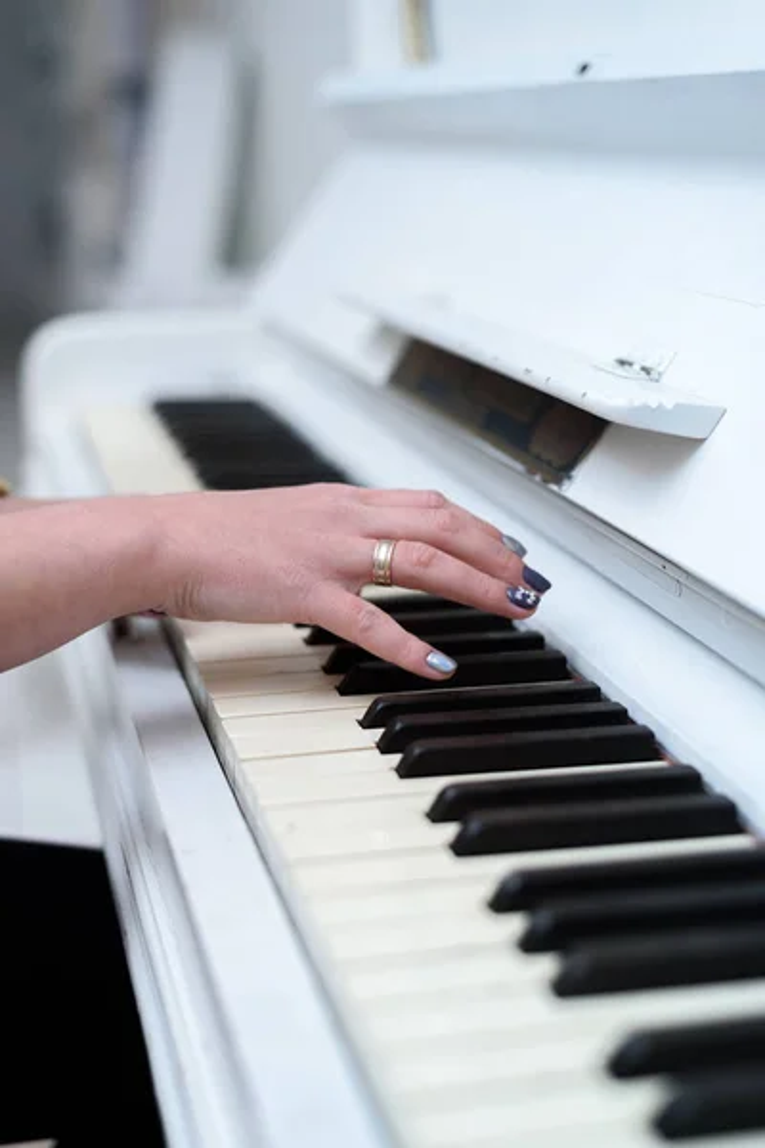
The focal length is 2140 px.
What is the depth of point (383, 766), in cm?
68.6
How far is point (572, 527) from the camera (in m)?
0.81
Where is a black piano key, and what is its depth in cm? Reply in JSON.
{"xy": [593, 825], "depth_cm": 63.5}
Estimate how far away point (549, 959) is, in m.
0.58
